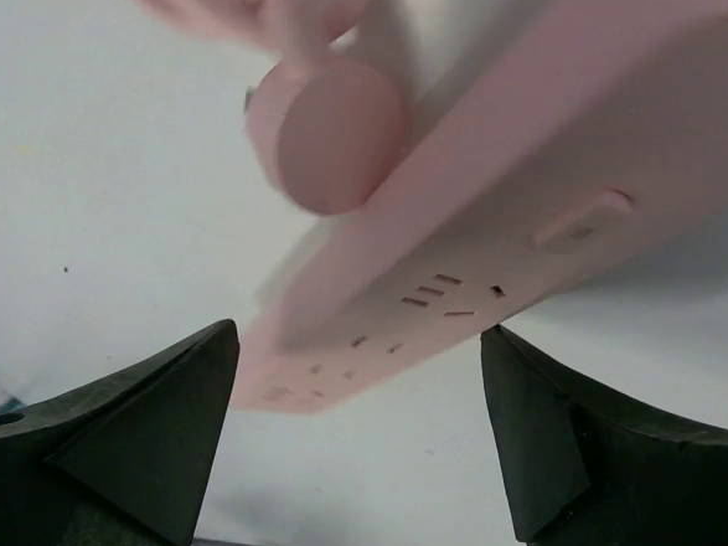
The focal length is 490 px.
From the camera, how far is the point at x=426, y=5? Round it. Don't use digits.
Answer: Eleven centimetres.
Say whether the point at x=113, y=114 is located less than 41 centimetres from the camera that shot this.
Answer: Yes.
What's the distance to the point at x=339, y=319 from the camera position? Round it. Don't use digits.
Answer: Thirteen centimetres.
Which is the closer of the two, the point at x=19, y=434 or the point at x=701, y=231?
Answer: The point at x=19, y=434.
If you stretched a string from the point at x=557, y=366 straight to the point at x=113, y=114, how long would it be? Round it. Don't use digits.
Answer: Seventeen centimetres.
